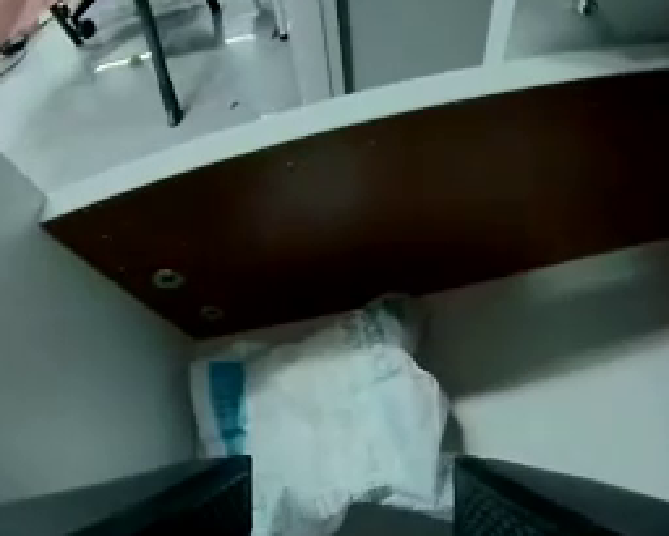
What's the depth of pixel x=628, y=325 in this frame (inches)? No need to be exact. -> ~5 in.
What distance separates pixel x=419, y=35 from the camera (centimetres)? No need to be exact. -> ~41 cm.
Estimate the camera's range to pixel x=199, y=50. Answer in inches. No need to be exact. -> ~38 in.
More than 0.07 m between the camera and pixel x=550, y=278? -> Yes.
